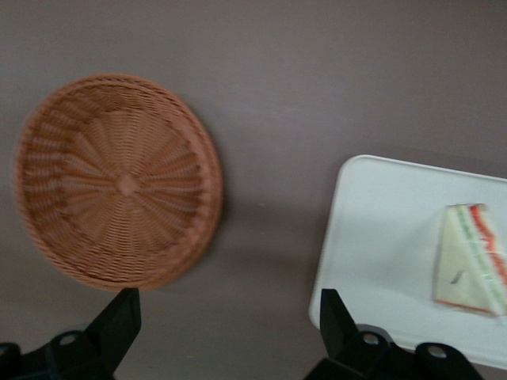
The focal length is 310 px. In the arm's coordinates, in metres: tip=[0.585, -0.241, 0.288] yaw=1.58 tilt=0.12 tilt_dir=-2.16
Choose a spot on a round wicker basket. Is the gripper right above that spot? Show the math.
Round wicker basket: at (119, 182)
Going straight down, the gripper lands at: (265, 210)
Error right in the picture ≈ -0.215 m
Error up in the picture ≈ 0.043 m
Picture right, in the arm's axes = (cos(yaw), sin(yaw)) = (cos(1.58), sin(1.58)) = (-0.009, 1.000)
Picture up, in the arm's axes = (-sin(yaw), cos(yaw)) = (-1.000, -0.009)
Move = error right × picture right + error up × picture up = -0.215 × (-0.009, 1.000) + 0.043 × (-1.000, -0.009) = (-0.041, -0.215) m
Goal = tip + move = (0.585, -0.241) + (-0.041, -0.215) = (0.544, -0.456) m
Distance to move = √((-0.041)² + (-0.215)²) = 0.219 m
Lined up (within 0.02 m)? 0.219 ≥ 0.02, so no
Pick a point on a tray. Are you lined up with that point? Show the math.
Tray: at (380, 237)
Going straight down, the gripper lands at: (265, 210)
Error right in the picture ≈ 0.164 m
Error up in the picture ≈ -0.041 m
Picture right, in the arm's axes = (cos(yaw), sin(yaw)) = (cos(1.58), sin(1.58)) = (-0.009, 1.000)
Picture up, in the arm's axes = (-sin(yaw), cos(yaw)) = (-1.000, -0.009)
Move = error right × picture right + error up × picture up = 0.164 × (-0.009, 1.000) + (-0.041) × (-1.000, -0.009) = (0.040, 0.164) m
Goal = tip + move = (0.585, -0.241) + (0.040, 0.164) = (0.625, -0.077) m
Distance to move = √(0.040² + 0.164²) = 0.169 m
Lined up (within 0.02 m)? 0.169 ≥ 0.02, so no
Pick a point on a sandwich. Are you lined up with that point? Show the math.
Sandwich: at (472, 261)
Going straight down, the gripper lands at: (265, 210)
Error right in the picture ≈ 0.252 m
Error up in the picture ≈ -0.053 m
Picture right, in the arm's axes = (cos(yaw), sin(yaw)) = (cos(1.58), sin(1.58)) = (-0.009, 1.000)
Picture up, in the arm's axes = (-sin(yaw), cos(yaw)) = (-1.000, -0.009)
Move = error right × picture right + error up × picture up = 0.252 × (-0.009, 1.000) + (-0.053) × (-1.000, -0.009) = (0.051, 0.252) m
Goal = tip + move = (0.585, -0.241) + (0.051, 0.252) = (0.636, 0.011) m
Distance to move = √(0.051² + 0.252²) = 0.257 m
Lined up (within 0.02 m)? 0.257 ≥ 0.02, so no
